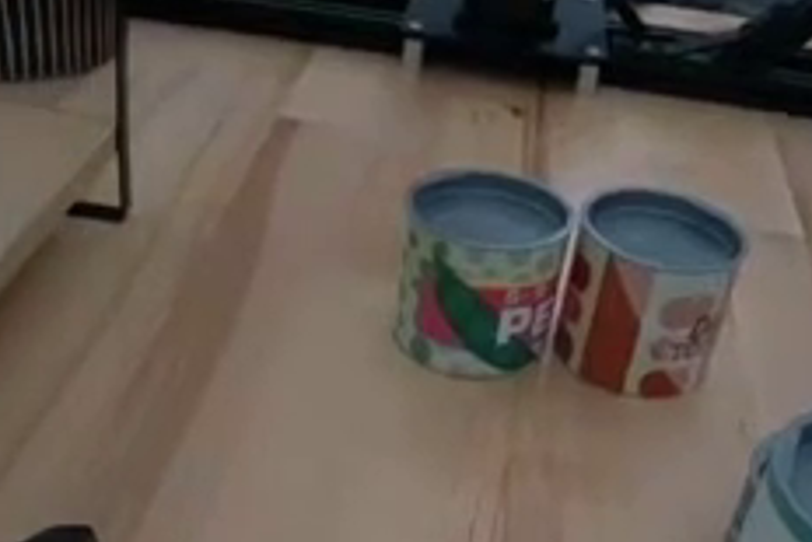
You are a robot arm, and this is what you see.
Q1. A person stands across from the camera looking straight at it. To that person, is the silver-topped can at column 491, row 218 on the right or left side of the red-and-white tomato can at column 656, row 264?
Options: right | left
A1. right

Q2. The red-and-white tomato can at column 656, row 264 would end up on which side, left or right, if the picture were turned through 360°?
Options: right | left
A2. right

